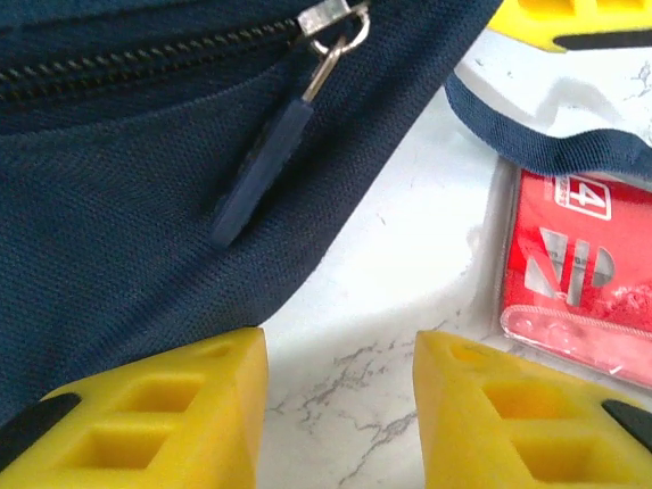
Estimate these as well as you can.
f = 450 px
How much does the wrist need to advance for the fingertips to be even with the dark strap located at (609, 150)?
8.5 centimetres
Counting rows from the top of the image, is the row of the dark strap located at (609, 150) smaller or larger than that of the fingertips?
smaller
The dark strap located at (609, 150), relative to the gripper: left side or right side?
right
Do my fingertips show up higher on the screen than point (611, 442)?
yes
